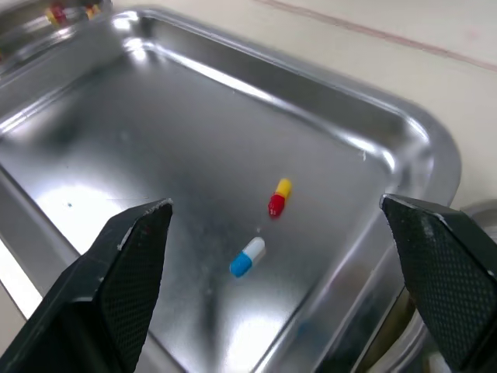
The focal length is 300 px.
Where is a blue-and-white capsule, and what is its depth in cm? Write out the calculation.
Pixel: (254, 250)
Endpoints: (233, 274), (263, 240)
Apparent size = sqrt((263 - 233)^2 + (274 - 240)^2) = 45 px
Physical size: about 2.3 cm
Distance from the camera = focal length * physical size / apparent size = 300 * 2.3 / 45 = 15.3 cm
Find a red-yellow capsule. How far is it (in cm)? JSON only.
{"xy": [280, 196], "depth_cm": 16.8}
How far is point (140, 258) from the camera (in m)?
0.072
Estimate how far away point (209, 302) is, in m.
0.142
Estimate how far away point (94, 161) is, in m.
0.205
